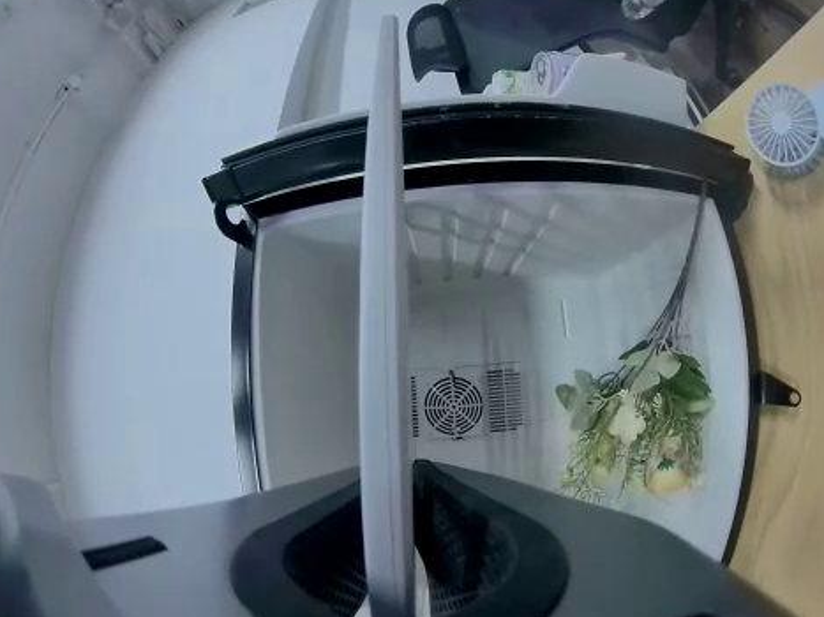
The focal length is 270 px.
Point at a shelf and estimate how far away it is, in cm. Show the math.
Pixel: (385, 335)
Edge pixels: (359, 368), (407, 367)
Size in pixels = sqrt((407 - 359)^2 + (368 - 367)^2) = 48 px
True size: about 1.5 cm
Depth = focal length * true size / size in pixels = 270 * 1.5 / 48 = 8.4 cm
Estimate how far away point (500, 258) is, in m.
0.285
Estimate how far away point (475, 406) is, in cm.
36.0
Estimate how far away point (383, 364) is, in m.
0.084
